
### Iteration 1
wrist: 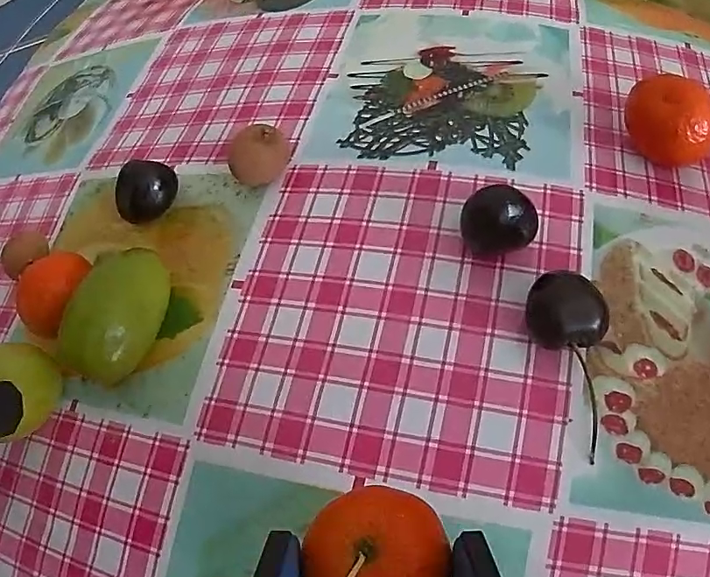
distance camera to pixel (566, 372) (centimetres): 16.3
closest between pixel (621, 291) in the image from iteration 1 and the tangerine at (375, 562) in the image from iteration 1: tangerine at (375, 562) in the image from iteration 1

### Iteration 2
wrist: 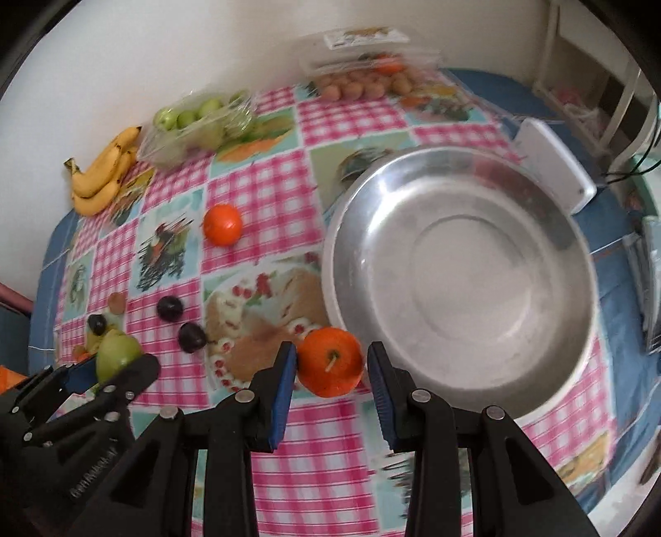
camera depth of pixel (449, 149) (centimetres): 18.2
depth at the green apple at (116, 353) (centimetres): 10.6
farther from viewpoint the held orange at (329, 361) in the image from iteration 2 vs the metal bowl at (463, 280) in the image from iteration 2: metal bowl
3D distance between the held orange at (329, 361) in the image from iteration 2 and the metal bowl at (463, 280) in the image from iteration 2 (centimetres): 13.1
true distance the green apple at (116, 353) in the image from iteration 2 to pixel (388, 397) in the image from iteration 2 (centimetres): 14.9
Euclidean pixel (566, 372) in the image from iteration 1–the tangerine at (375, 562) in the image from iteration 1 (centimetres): 9.5
